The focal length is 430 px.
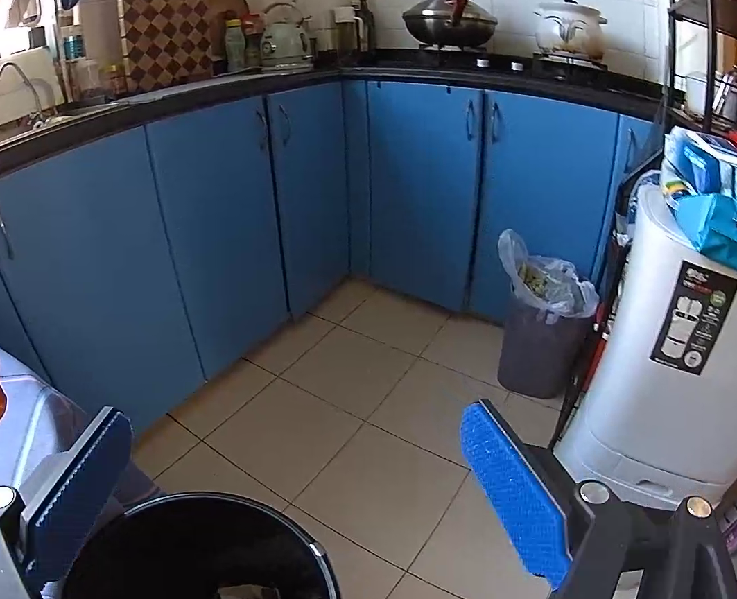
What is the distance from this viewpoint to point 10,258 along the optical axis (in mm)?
541

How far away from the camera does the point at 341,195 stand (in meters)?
1.38

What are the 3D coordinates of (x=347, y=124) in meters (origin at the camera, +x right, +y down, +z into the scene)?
(-0.053, -0.558, 1.283)

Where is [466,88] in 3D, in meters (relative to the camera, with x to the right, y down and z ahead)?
(0.282, -0.558, 1.030)

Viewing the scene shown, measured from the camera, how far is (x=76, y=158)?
0.60 meters

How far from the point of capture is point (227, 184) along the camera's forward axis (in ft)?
3.12

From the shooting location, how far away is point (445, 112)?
1.10 meters

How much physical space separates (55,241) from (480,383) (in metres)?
1.10

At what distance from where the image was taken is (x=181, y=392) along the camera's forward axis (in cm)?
102.1

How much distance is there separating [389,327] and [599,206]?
0.75 m

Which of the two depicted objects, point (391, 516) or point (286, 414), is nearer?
point (391, 516)

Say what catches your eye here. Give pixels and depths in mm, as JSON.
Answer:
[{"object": "black bin", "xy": [130, 573], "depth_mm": 303}]

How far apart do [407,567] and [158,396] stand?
28.10 inches

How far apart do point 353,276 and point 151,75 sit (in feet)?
3.34

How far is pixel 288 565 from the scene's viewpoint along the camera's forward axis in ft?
1.12

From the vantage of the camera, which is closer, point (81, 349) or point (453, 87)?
point (81, 349)

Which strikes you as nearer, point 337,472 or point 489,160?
point 337,472

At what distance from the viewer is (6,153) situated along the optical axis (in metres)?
0.48
